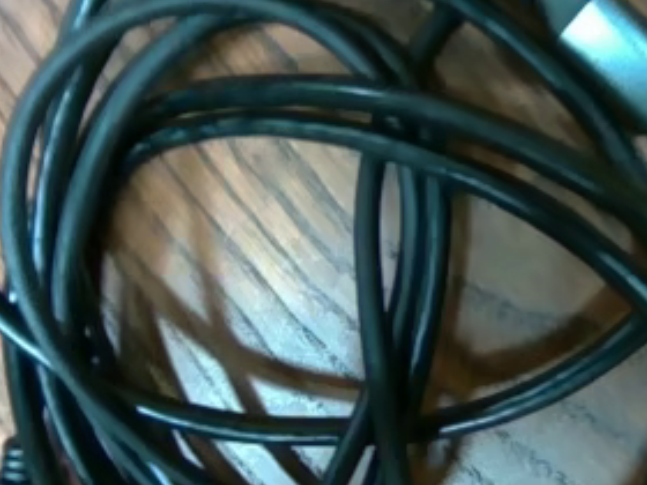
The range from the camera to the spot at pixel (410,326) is 116 millimetres.
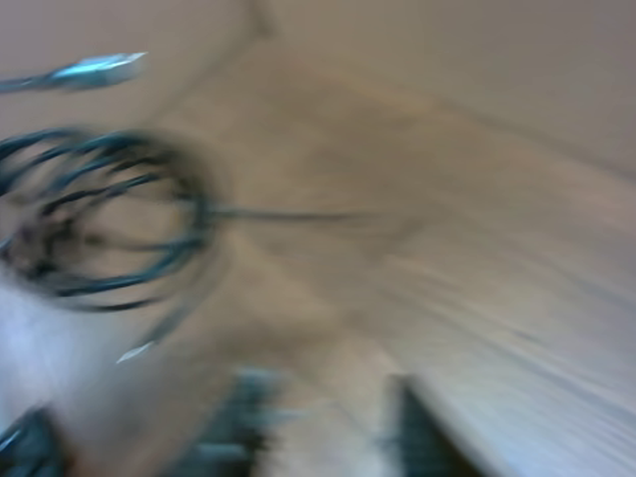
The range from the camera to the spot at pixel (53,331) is 694 millimetres.
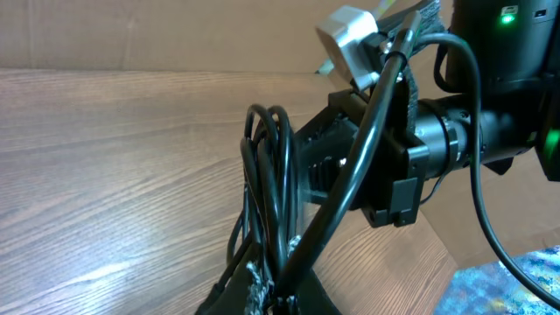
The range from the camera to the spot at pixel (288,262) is 77 millimetres.
